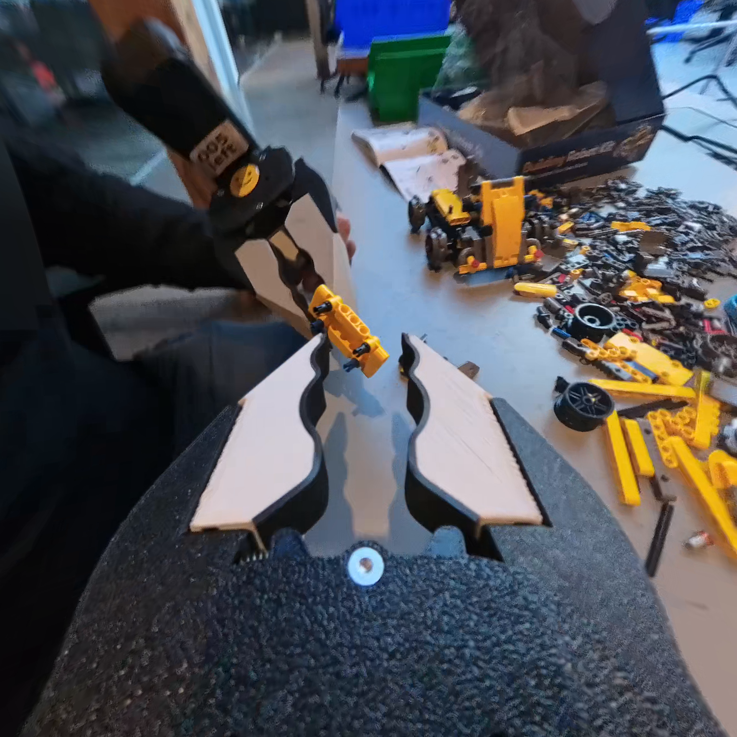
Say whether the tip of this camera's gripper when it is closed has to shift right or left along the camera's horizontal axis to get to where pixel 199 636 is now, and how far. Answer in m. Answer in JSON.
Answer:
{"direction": "left", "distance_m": 0.023}

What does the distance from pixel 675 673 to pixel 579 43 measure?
0.653m

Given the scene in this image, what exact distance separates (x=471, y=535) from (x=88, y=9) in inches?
184.93

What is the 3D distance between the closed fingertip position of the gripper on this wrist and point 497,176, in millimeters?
437

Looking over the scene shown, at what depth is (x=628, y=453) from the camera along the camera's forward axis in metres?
0.209

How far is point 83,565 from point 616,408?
405 mm

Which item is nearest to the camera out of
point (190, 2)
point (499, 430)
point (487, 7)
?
point (499, 430)

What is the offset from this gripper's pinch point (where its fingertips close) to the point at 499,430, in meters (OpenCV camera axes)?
(0.036, 0.031, -0.069)

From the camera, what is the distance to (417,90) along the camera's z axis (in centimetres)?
63.2

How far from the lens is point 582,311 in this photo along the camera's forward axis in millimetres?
273

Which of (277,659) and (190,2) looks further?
(190,2)

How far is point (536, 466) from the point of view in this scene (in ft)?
0.244

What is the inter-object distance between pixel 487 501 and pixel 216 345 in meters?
0.446

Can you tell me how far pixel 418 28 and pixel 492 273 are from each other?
2.914 ft

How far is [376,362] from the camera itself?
0.172 metres

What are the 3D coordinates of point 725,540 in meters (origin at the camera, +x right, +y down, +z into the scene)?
(0.199, 0.096, 0.173)

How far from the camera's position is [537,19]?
0.441 m

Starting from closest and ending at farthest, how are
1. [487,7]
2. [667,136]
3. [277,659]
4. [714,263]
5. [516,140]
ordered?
[277,659], [714,263], [516,140], [487,7], [667,136]

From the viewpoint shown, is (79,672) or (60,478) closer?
(79,672)

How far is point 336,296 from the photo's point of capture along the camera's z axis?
17.8 centimetres

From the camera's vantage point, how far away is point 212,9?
11.705 ft

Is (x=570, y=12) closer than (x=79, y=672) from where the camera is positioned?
No

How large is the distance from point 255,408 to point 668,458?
256mm

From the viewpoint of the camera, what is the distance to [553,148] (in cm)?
40.0

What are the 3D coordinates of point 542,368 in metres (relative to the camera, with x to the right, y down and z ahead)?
(0.144, 0.000, 0.257)

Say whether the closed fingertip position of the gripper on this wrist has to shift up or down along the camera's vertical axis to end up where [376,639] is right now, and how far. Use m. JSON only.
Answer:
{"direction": "down", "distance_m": 0.052}

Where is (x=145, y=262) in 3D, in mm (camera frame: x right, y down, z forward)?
(-253, -120, 351)
